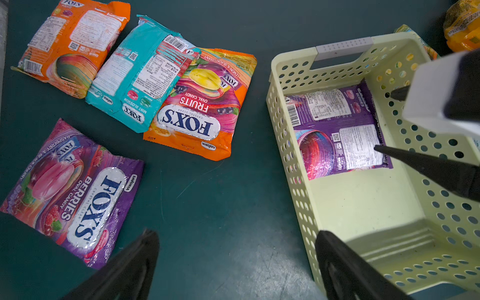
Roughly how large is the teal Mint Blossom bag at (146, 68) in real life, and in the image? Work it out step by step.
Real size ≈ 16.2 cm
Endpoints: (113, 117), (172, 31)
Size in the image = √((172 − 113)² + (117 − 31)²) = 104 px
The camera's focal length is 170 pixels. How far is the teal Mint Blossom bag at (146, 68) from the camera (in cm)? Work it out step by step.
Distance = focal length × real size ÷ size in the image = 170 × 16.2 ÷ 104 = 26.5 cm
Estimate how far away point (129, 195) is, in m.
0.23
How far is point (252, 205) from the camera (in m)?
0.25
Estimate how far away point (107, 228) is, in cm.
21.9
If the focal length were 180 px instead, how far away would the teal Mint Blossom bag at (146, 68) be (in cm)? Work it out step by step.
Distance = focal length × real size ÷ size in the image = 180 × 16.2 ÷ 104 = 28.0 cm
